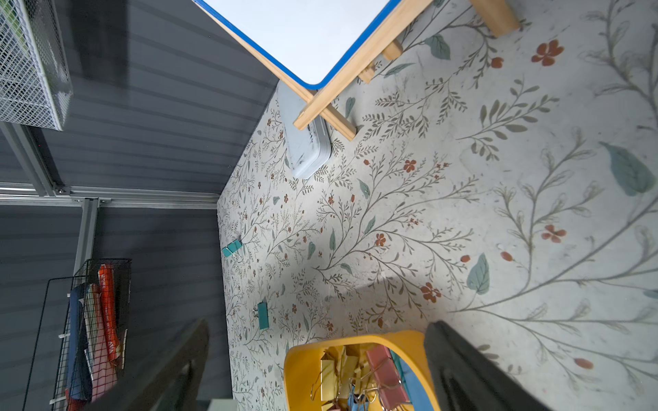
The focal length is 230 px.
(1) Work out how far left or right the box at pixel x=302, y=359 is from the claw.
Solution: Roughly 2.5 centimetres to the left.
(2) How far must I push the gripper forward so the fingertips line up with the box at pixel x=302, y=359?
Solution: Roughly 14.4 centimetres ahead of the tips.
